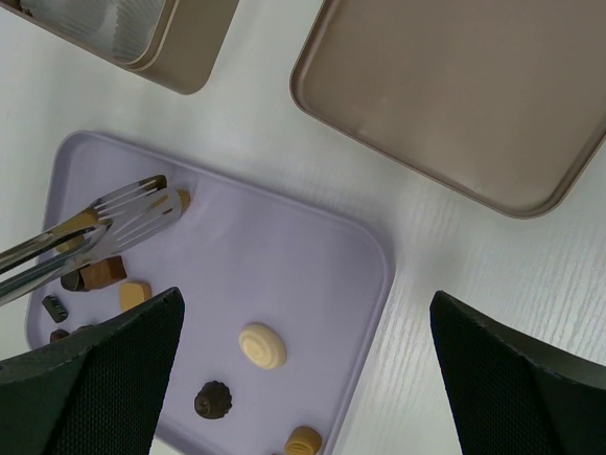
How far do the fingertips need to slide left or right to match up with the lilac tray seen at [252, 255]? (in millimetres) Answer: Left: 42mm.
Given the gripper's current pointing direction, how far ahead of the fingertips is the lilac tray seen at [252, 255]? (in millimetres) Answer: 108mm.
